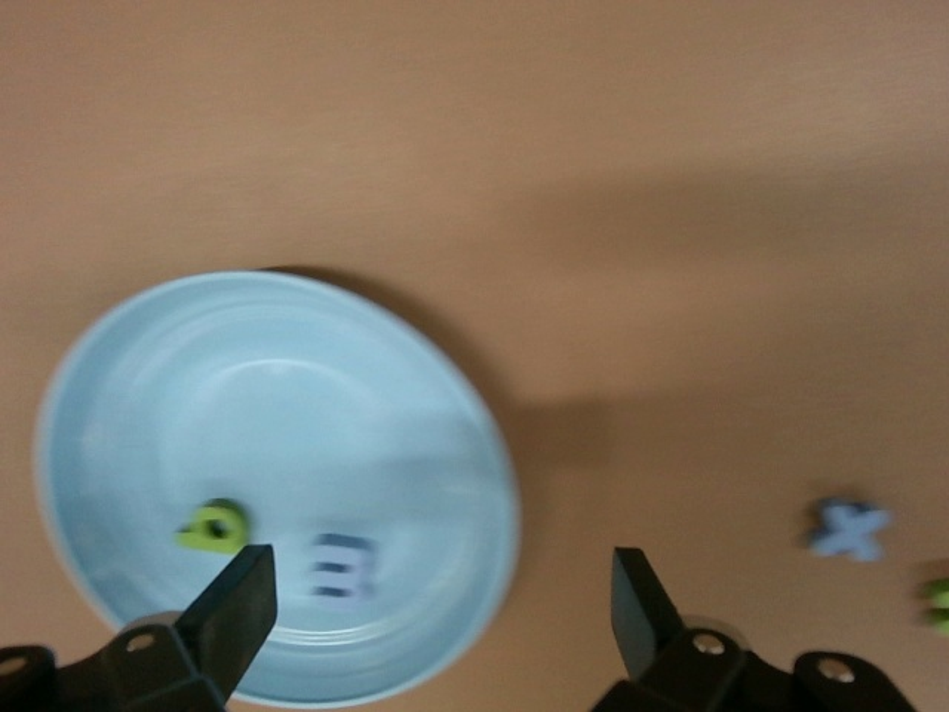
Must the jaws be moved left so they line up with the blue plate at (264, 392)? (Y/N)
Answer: Y
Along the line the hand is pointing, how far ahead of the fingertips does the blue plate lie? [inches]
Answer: 3.2 inches
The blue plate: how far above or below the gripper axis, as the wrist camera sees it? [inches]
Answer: up by 1.7 inches
